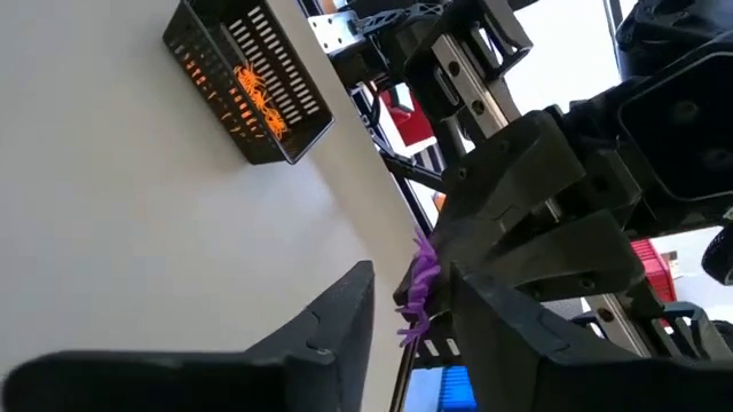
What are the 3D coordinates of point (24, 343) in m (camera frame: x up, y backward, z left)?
(-0.067, -0.183, 0.172)

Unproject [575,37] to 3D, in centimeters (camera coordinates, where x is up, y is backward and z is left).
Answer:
(118.7, -251.4, -140.9)

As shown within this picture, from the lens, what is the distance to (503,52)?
0.154 meters

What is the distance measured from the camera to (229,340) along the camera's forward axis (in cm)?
28.2

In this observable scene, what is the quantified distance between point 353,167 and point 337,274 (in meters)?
0.159

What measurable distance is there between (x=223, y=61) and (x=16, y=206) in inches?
6.59

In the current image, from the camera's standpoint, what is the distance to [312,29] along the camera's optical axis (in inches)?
18.13

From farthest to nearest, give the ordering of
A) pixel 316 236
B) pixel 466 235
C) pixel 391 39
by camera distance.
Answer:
1. pixel 391 39
2. pixel 316 236
3. pixel 466 235

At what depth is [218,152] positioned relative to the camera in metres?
0.322

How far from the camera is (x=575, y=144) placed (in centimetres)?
14.2

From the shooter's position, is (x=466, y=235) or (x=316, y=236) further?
(x=316, y=236)

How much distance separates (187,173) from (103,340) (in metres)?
0.131

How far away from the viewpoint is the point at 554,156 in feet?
0.446

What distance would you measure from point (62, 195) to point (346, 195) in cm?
30.8

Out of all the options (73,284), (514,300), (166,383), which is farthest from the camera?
(73,284)

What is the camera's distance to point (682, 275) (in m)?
2.183

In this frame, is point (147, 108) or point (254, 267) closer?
point (147, 108)

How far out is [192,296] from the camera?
0.874 ft

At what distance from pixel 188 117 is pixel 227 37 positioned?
0.111 metres

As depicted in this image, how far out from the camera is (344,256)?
444 mm

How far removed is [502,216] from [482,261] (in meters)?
0.018

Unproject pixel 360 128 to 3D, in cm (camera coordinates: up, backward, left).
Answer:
(11.3, -51.5, 1.3)
